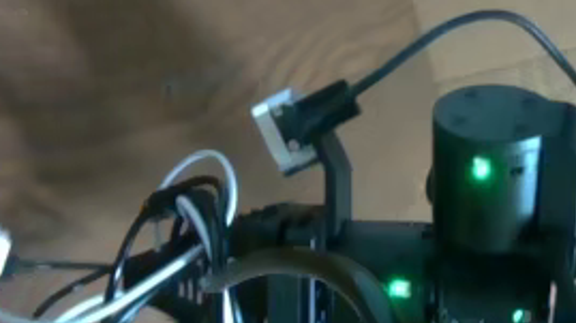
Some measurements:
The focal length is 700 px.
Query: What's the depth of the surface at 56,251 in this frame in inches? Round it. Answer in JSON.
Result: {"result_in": 18}
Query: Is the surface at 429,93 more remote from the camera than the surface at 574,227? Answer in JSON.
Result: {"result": true}
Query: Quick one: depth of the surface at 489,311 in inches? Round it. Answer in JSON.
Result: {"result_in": 13}
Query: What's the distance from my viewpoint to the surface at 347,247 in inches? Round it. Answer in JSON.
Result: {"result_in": 14}
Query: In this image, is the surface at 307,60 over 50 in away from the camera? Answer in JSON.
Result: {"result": false}
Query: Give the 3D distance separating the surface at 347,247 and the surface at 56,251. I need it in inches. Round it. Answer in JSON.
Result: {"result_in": 8}
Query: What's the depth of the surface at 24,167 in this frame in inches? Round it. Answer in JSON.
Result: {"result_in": 17}
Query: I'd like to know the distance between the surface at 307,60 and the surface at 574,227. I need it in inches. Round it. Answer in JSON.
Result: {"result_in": 18}
